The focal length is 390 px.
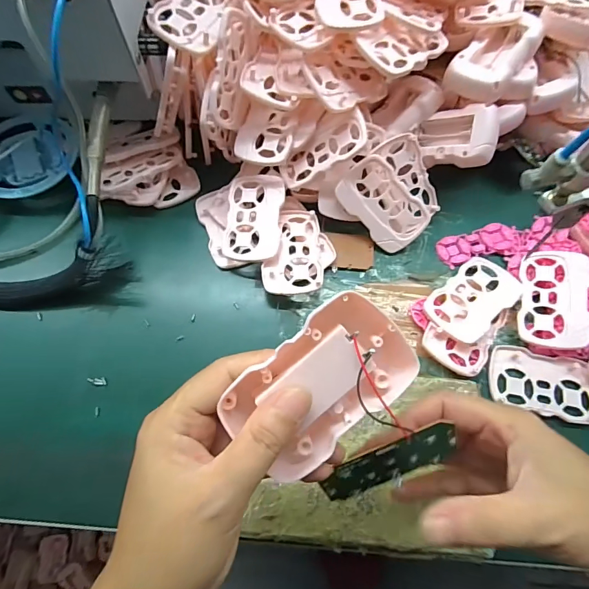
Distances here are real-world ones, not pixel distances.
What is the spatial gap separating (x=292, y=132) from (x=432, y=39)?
5.71 inches

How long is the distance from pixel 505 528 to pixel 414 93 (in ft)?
1.19

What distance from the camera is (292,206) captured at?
0.39m

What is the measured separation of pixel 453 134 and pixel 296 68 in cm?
15.8

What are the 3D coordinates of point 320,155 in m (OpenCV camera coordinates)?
(0.024, -0.128, 0.359)

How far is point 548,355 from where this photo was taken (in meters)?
0.34

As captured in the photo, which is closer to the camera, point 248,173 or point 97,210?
point 97,210

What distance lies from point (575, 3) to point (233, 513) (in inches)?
19.45

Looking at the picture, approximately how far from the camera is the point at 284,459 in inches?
7.62

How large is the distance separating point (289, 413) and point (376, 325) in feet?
0.20

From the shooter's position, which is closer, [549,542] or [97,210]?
[549,542]

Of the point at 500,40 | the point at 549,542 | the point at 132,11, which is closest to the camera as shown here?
the point at 549,542

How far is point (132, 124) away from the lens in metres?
0.45

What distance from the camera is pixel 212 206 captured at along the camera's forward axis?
0.39m

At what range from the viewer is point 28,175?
0.40 meters

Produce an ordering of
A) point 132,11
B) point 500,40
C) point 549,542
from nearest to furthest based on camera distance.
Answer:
point 549,542 → point 132,11 → point 500,40

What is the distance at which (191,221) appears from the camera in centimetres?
39.0

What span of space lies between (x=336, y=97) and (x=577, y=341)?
29.0 centimetres

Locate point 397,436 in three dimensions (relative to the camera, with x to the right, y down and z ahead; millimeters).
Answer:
(50, 69, 190)

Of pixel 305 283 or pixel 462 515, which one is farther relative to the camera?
pixel 305 283

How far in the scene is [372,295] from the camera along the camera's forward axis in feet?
1.19

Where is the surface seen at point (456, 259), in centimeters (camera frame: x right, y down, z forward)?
(15.7, -3.4, 37.8)

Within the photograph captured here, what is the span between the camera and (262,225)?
1.189 ft
